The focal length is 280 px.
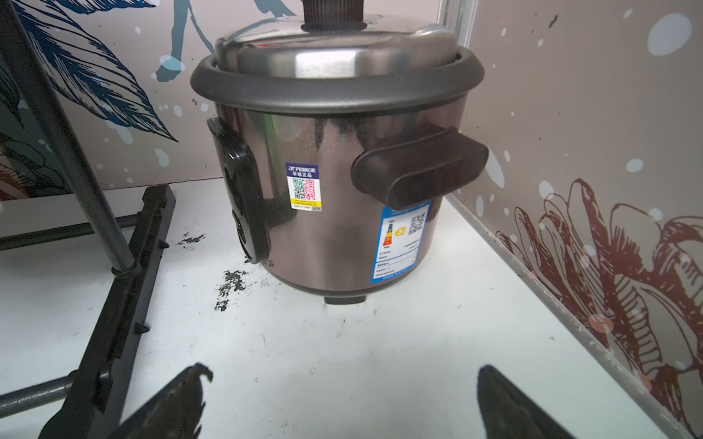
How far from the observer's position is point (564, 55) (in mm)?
269

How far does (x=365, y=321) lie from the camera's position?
23.8 centimetres

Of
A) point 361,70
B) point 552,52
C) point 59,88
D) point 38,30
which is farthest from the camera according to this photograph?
point 59,88

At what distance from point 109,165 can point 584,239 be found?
0.628m

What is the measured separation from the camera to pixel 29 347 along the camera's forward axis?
0.670ft

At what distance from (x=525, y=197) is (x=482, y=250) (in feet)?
0.295

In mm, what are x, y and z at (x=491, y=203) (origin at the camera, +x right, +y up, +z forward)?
(199, 21, 403)

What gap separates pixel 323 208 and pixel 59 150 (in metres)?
0.181

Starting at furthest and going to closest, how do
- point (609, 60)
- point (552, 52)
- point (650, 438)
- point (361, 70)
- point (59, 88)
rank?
point (59, 88), point (552, 52), point (609, 60), point (650, 438), point (361, 70)

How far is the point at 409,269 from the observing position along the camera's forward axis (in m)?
0.234

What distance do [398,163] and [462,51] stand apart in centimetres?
9.4

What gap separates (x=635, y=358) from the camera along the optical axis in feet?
0.816

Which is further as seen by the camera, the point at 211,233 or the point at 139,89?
the point at 139,89

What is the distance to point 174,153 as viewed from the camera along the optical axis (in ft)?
1.413

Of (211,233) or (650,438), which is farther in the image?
(211,233)

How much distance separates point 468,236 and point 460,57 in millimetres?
205

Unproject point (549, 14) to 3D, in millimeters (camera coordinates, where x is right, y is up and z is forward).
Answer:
(192, 185, 279)

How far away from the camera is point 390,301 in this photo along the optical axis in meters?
0.255

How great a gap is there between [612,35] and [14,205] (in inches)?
27.04

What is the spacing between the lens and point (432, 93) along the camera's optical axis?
0.143 metres

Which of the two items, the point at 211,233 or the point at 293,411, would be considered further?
the point at 211,233

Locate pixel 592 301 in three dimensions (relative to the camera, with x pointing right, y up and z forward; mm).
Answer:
(235, -75, 279)

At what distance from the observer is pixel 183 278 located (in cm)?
26.6
